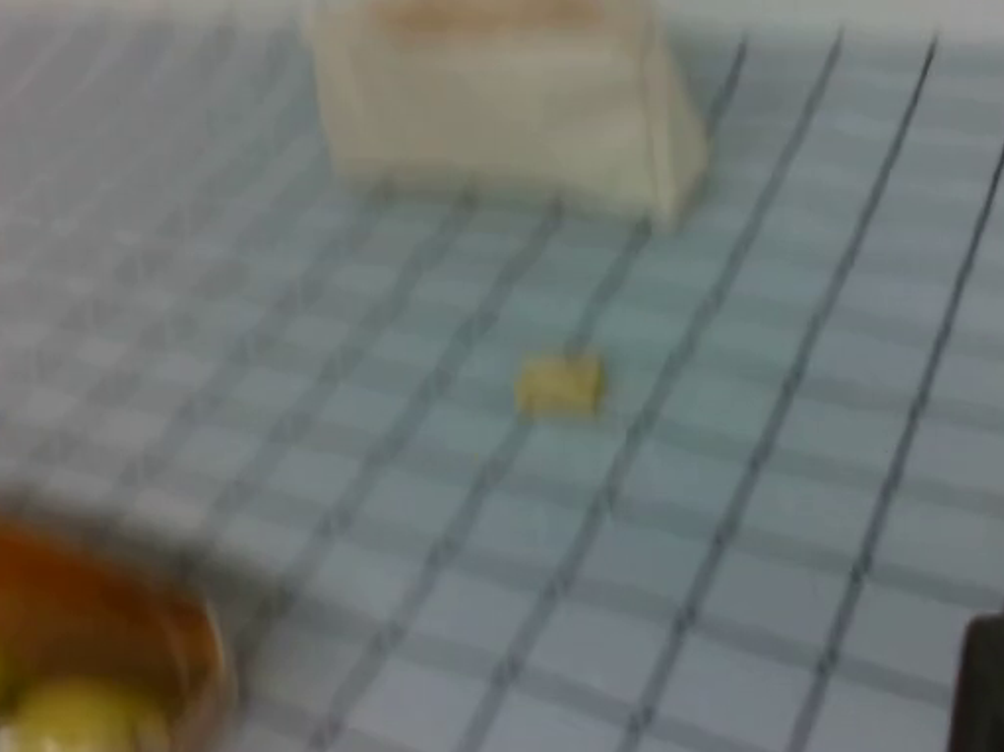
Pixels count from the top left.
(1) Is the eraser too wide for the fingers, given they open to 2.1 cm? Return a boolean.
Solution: true
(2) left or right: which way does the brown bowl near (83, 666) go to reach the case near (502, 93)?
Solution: right
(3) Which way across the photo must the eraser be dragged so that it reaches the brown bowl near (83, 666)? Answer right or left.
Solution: left
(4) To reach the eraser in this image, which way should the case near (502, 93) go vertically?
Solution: down
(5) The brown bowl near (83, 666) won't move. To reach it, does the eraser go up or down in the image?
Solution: down
